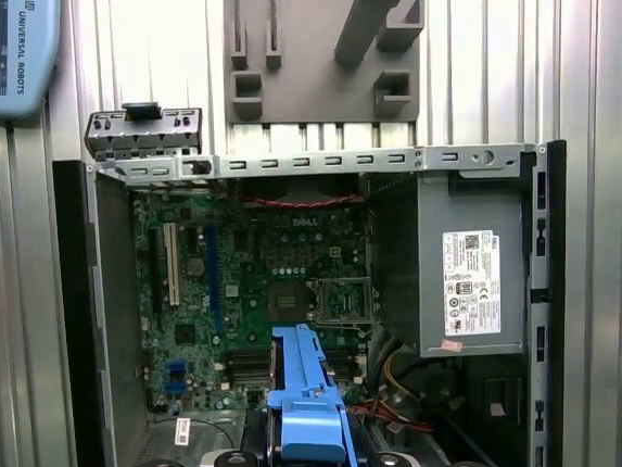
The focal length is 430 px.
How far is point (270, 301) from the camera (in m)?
0.458
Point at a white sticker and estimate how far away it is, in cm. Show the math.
Location: (471, 252)
Opposite edges: (471, 231), (472, 334)
Size in the image = √((472 - 471)² + (334 - 231)²) = 103 px
True size ≈ 7.6 cm
Distance = focal length × true size / size in the image = 430 × 7.6 / 103 = 31.7 cm
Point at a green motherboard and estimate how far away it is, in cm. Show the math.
Location: (229, 270)
Opposite edges: (140, 304), (370, 288)
Size in the image = √((370 - 140)² + (304 - 288)²) = 231 px
True size ≈ 24.4 cm
Distance = focal length × true size / size in the image = 430 × 24.4 / 231 = 45.4 cm
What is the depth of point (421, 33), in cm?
46.0
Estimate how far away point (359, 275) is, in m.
0.456
